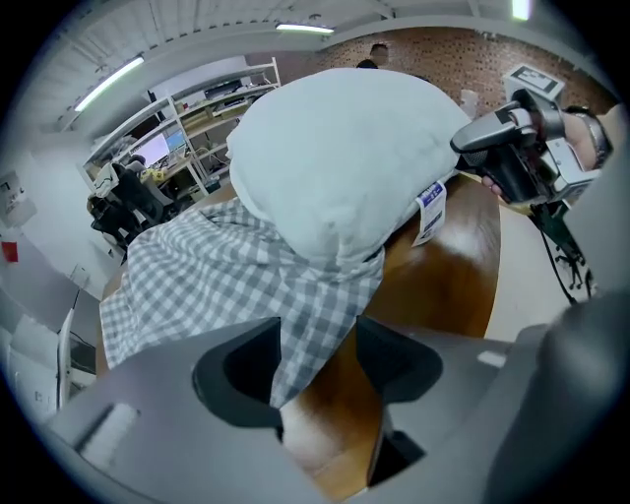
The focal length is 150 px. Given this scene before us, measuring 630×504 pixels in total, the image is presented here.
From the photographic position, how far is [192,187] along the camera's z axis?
1947mm

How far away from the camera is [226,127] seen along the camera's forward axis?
9.656 ft

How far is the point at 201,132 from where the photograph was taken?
1769 millimetres

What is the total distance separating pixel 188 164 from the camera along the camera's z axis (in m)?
1.40

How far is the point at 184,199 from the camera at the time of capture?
223.6cm

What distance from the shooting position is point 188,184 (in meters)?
2.17
